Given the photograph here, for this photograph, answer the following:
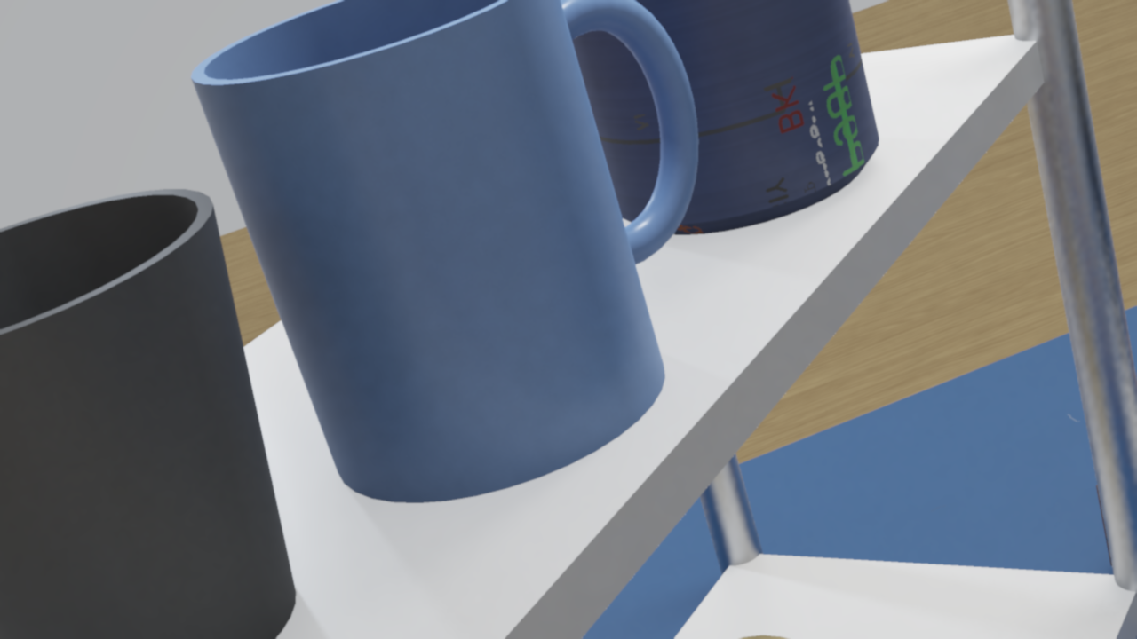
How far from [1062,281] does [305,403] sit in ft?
0.997

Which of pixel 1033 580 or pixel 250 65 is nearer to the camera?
pixel 250 65

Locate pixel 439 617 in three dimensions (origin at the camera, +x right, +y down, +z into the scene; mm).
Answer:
(-25, 59, 328)

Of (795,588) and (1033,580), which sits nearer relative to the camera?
(1033,580)

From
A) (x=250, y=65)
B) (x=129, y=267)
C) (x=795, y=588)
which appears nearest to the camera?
(x=129, y=267)

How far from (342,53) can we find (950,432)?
0.516 meters

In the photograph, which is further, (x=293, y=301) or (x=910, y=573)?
(x=910, y=573)

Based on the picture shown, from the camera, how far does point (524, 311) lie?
36.1 cm

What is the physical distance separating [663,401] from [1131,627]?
0.342 metres

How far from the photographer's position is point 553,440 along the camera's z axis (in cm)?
37.1

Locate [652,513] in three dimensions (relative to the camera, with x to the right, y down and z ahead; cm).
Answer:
(1.8, 4.2, 36.0)

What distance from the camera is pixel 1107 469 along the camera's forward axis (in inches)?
25.18

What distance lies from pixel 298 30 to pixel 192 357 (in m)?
0.126

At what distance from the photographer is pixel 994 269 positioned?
3196mm

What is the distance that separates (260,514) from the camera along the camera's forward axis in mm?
333

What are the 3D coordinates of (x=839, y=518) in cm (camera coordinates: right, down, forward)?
(13.0, 9.6, 80.1)

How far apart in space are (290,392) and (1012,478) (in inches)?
17.27

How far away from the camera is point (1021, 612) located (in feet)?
2.185

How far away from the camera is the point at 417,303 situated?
1.167ft

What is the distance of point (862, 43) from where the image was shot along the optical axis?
4.996 meters

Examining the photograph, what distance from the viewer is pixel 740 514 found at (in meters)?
0.750

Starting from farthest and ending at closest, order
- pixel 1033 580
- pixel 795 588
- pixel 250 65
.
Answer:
pixel 795 588 > pixel 1033 580 > pixel 250 65

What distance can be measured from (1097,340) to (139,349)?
41.9 centimetres
